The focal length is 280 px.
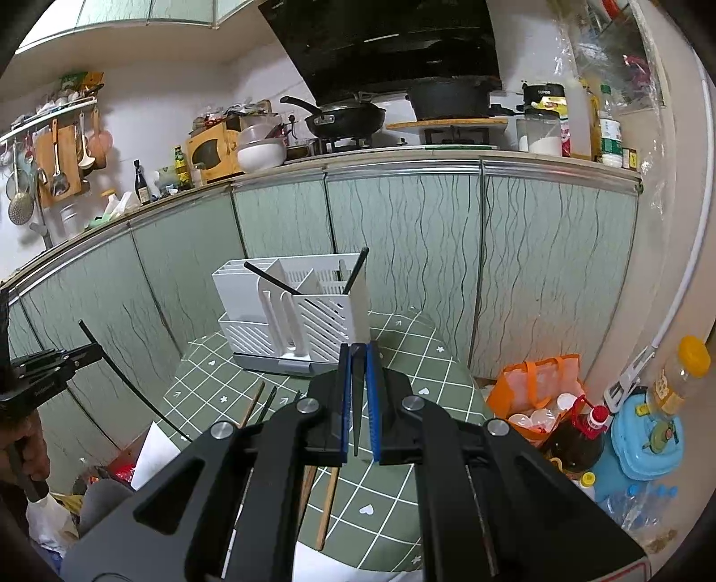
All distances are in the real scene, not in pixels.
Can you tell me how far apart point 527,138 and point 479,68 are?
1.661 ft

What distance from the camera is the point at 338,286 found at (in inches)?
16.91

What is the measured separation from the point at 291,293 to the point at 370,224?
477 mm

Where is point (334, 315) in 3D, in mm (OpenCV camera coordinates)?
(-28, 39, 361)

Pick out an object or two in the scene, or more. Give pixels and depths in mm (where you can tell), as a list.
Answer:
- orange bag (537, 390): 550 mm
- blue container (642, 439)
- dark bottle (582, 434)

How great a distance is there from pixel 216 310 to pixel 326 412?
1.066 metres

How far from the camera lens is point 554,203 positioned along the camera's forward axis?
50.1 cm

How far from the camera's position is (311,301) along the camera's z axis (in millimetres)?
356

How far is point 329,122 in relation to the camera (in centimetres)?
85.6

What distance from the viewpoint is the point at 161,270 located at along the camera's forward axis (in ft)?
2.495

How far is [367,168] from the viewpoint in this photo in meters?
0.701

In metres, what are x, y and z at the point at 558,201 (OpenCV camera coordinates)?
(0.474, -0.197, 0.493)

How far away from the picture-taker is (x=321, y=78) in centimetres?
102.6

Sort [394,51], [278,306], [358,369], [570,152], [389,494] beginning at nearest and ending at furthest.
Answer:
[358,369] < [389,494] < [278,306] < [570,152] < [394,51]

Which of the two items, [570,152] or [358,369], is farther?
[570,152]

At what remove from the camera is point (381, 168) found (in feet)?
2.245

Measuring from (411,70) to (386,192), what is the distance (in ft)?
2.303

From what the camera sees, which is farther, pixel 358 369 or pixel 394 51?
pixel 394 51
